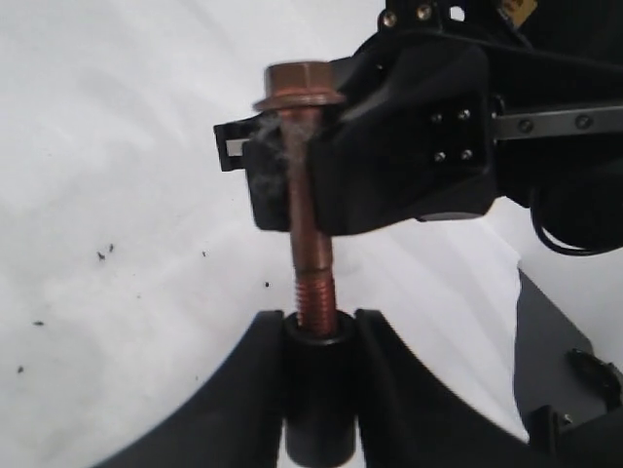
What depth would a depth sensor at the camera report for the black sleeve seen at column 318, row 390?
(a) 102 mm (b) 395 mm (c) 52 mm (d) 201 mm

(a) 102 mm

200 mm — is the bolt seen at column 305, row 195 closer than that to the camera?
(a) No (b) Yes

(b) Yes

So how far away from us is the spot at pixel column 187, row 23 in this picture?
(a) 468 mm (b) 1000 mm (c) 684 mm

(a) 468 mm

What's the camera depth reading for the spot at pixel column 314, row 323?
(a) 103 mm (b) 179 mm

(a) 103 mm

What's the camera's distance to the spot at pixel column 279, row 184?
(a) 100 mm (b) 47 mm

(a) 100 mm

Is the spot at pixel column 512, row 247 farther from the camera than the spot at pixel column 482, row 210, or is it the other way around?
(a) the spot at pixel column 512, row 247 (b) the spot at pixel column 482, row 210

(a) the spot at pixel column 512, row 247

Length of the straight line joining the black sleeve seen at column 318, row 390 and the spot at pixel column 187, row 23?
(a) 444 mm (b) 1853 mm (c) 907 mm

(a) 444 mm

